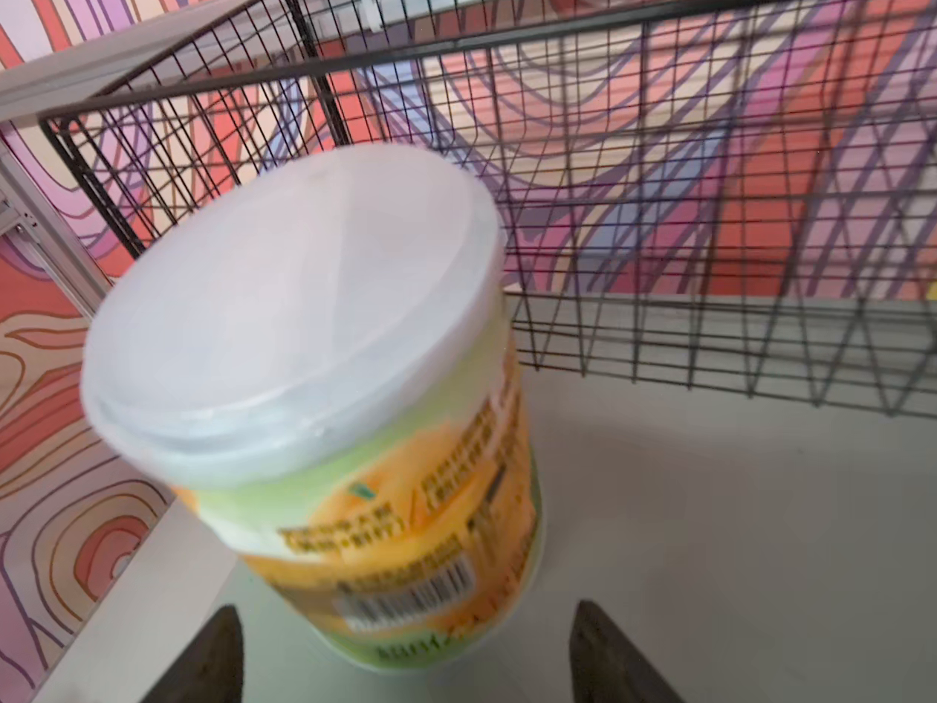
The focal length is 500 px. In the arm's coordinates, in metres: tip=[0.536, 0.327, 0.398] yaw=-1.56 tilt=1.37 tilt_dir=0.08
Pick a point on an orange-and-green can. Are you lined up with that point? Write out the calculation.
Orange-and-green can: at (331, 403)
Where the gripper would land, going straight down: (391, 630)
Error right in the image: about 0.009 m (as if seen from straight overhead; perspective puts the point's pixel left of the landing spot)
Error up in the image: about 0.002 m
Image right, in the arm's axes = (cos(yaw), sin(yaw)) = (cos(-1.56), sin(-1.56)) = (0.011, -1.000)
Image up, in the arm's axes = (-sin(yaw), cos(yaw)) = (1.000, 0.011)
Move = error right * image right + error up * image up = 0.009 * (0.011, -1.000) + 0.002 * (1.000, 0.011) = (0.002, -0.009) m
Goal = tip + move = (0.536, 0.327) + (0.002, -0.009) = (0.538, 0.318) m
Distance to move = sqrt(0.002^2 + (-0.009)^2) = 0.009 m
Lined up (within 0.02 m)? 0.009 < 0.02, so yes
